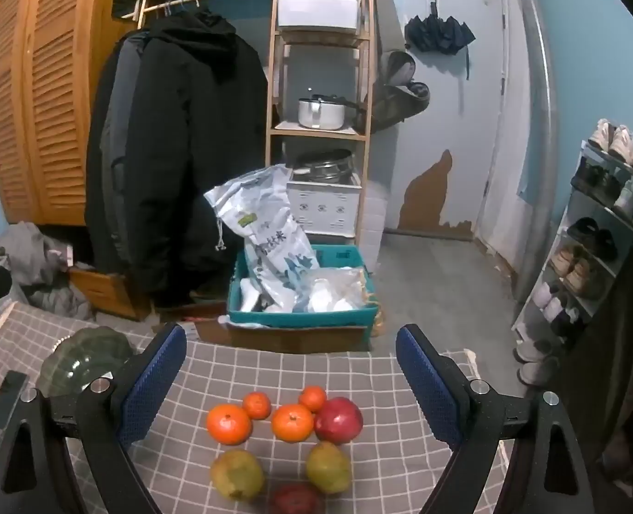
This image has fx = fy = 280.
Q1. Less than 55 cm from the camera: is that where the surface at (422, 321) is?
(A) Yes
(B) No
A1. (B) No

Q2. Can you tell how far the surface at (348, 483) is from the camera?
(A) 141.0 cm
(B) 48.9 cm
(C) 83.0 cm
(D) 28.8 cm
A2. (D) 28.8 cm

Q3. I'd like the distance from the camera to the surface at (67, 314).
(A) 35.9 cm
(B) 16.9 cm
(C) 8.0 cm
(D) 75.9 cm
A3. (D) 75.9 cm

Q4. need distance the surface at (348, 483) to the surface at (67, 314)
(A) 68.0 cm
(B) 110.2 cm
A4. (B) 110.2 cm

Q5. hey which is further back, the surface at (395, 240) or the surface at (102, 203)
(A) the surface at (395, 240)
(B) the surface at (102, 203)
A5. (A) the surface at (395, 240)

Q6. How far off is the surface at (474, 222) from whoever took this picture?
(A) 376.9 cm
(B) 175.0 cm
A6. (B) 175.0 cm

